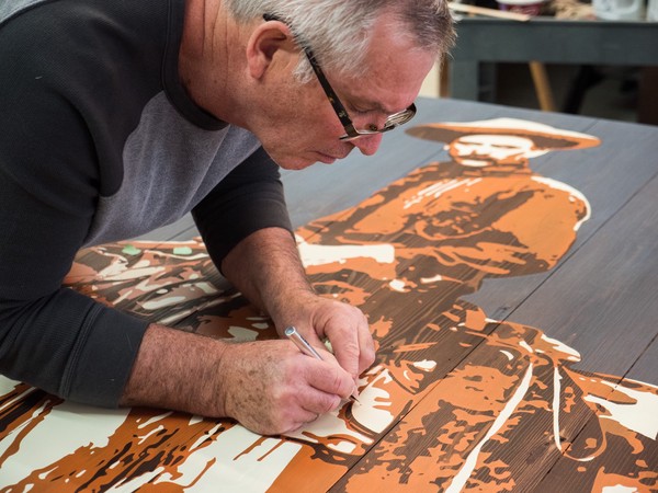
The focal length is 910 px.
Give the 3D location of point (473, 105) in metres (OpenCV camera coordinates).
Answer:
(0.37, -0.37, 2.35)

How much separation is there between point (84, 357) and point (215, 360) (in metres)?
0.18

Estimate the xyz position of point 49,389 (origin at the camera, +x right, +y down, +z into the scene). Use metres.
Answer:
(-0.39, 0.20, 1.25)

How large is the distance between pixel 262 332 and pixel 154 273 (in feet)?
0.95

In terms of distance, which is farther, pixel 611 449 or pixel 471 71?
pixel 471 71

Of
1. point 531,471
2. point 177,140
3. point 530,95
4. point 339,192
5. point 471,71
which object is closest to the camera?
point 531,471

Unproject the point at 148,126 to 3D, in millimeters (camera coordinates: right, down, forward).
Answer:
(-261, -173, 1309)

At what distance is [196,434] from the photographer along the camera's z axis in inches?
48.4

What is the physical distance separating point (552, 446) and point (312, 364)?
13.2 inches

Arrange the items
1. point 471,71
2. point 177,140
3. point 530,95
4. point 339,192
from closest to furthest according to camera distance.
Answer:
1. point 177,140
2. point 339,192
3. point 471,71
4. point 530,95

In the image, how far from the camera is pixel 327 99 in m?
1.22

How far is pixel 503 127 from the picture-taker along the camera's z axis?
2.20 metres

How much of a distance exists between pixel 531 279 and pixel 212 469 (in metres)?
0.70

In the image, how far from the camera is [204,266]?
1.69 m

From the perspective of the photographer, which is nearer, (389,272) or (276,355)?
(276,355)

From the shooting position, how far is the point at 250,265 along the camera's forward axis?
60.9 inches

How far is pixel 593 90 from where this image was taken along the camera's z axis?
4488 millimetres

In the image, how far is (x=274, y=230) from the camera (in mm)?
1594

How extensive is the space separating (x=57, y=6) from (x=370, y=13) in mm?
395

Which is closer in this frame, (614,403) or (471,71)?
(614,403)

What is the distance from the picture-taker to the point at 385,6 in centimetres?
114

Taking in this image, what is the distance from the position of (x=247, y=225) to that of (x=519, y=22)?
169 centimetres

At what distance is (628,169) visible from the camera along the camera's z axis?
1.98m
